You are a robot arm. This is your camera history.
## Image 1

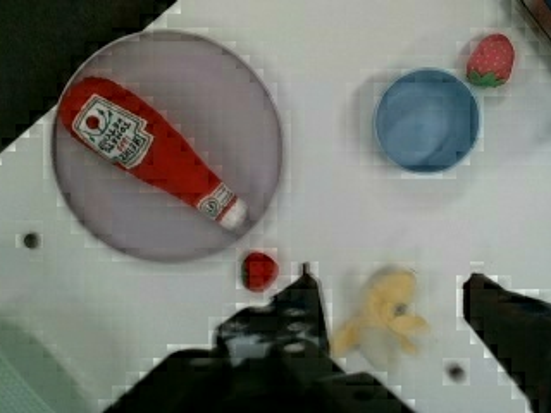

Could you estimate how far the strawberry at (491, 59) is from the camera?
55.5 cm
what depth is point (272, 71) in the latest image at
59.3 cm
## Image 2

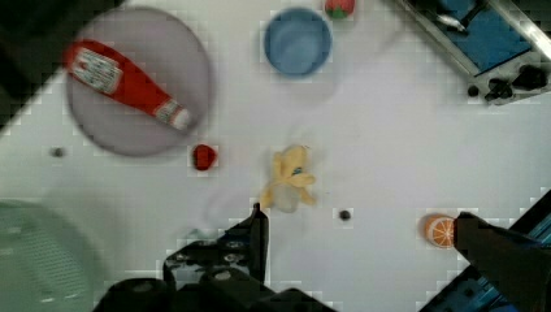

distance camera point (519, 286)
12.6 cm
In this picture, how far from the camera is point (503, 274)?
13.4 cm
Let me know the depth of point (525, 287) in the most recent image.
12.3 cm
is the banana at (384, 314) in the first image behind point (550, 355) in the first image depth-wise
Yes
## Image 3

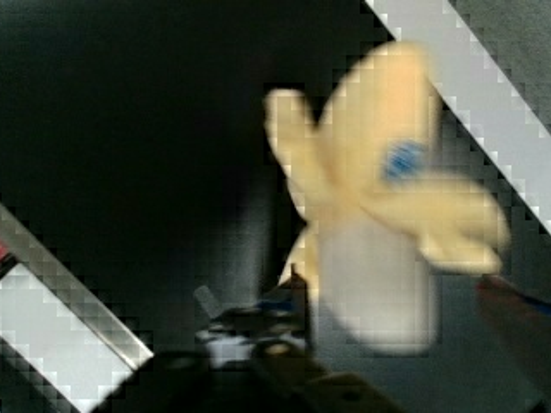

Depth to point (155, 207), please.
33.6 cm
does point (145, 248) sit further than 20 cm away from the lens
Yes
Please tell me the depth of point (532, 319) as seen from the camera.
13.9 cm
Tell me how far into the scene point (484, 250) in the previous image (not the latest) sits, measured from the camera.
14.8 cm
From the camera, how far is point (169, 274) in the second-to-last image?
11.0 cm
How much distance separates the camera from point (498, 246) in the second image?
13.7 cm
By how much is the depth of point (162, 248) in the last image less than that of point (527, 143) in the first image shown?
25.5 cm
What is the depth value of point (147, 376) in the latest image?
10.1 cm
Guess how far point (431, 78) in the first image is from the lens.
57.4 cm
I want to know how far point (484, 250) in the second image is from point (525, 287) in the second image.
2.6 cm
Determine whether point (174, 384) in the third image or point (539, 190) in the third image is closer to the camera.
Point (174, 384) in the third image
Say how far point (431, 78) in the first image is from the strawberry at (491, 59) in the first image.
6.4 cm
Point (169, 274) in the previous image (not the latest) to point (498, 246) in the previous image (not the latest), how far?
10.8 cm
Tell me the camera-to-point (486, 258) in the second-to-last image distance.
14.8 cm
